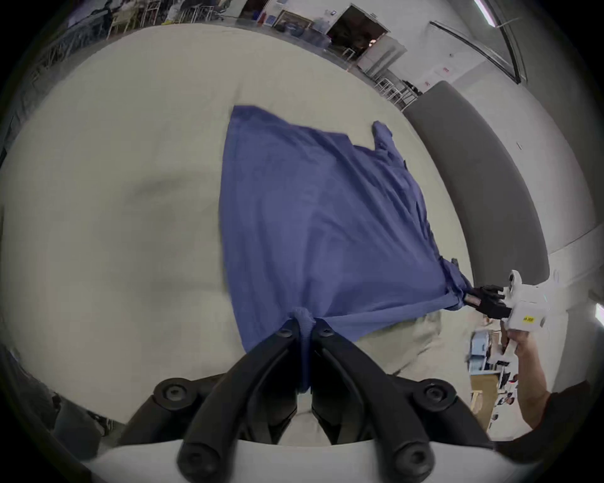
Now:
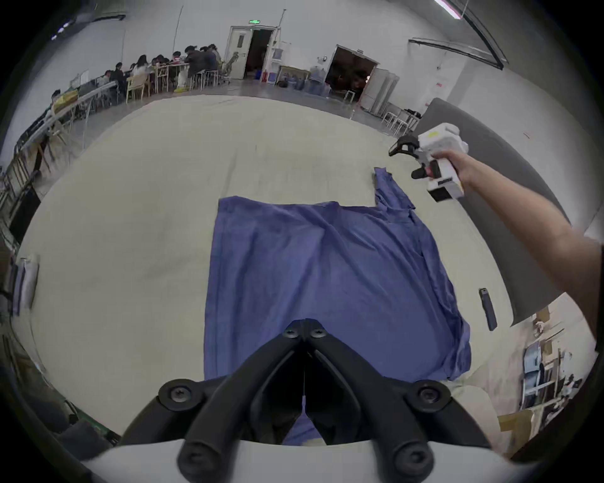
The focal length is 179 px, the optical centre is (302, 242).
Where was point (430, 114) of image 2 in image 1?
[431, 94]
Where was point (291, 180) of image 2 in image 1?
[301, 108]
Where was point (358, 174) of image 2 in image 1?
[360, 121]
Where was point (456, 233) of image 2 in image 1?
[436, 199]
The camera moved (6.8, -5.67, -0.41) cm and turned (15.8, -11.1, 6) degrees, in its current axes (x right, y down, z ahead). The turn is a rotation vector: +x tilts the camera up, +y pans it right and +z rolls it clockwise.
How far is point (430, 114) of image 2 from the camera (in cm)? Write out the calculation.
Same point in image 1: (431, 94)
Lens distortion: too large to triangulate
Estimated depth ≈ 89.2 cm
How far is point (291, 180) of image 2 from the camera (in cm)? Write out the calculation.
Same point in image 1: (301, 108)
Lens distortion: too large to triangulate
Estimated depth ≈ 39.9 cm
